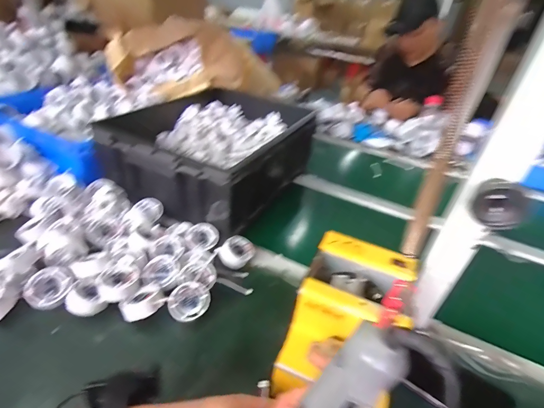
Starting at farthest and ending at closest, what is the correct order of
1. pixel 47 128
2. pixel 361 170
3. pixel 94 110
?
pixel 361 170
pixel 94 110
pixel 47 128

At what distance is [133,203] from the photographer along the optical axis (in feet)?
2.121

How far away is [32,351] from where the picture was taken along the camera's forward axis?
1.371ft

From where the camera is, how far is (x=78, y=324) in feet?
1.483

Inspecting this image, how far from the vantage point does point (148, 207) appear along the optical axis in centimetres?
63.8

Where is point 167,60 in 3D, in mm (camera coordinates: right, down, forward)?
(-338, -464, 1010)

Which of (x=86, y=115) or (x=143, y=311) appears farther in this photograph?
(x=86, y=115)

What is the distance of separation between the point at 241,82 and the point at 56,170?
60.1 cm

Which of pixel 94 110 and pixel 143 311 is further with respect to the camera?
pixel 94 110

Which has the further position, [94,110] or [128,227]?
[94,110]

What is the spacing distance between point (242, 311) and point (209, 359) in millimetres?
83

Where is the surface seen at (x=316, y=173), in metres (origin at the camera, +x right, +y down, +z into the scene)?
(0.178, -0.123, 1.246)

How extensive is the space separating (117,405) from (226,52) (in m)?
0.995

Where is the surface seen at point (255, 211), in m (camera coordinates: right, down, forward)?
(-0.037, 0.016, 0.712)

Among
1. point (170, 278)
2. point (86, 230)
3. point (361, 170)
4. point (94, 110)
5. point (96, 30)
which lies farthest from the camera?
point (96, 30)

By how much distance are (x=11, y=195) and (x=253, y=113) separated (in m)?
0.624

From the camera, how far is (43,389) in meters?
0.383

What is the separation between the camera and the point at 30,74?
0.922 m

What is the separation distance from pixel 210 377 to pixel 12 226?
51.2 cm

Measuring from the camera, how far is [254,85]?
124.6 centimetres

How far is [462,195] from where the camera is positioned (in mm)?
374

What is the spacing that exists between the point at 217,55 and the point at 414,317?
0.892 meters

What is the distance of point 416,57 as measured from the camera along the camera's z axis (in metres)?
1.434
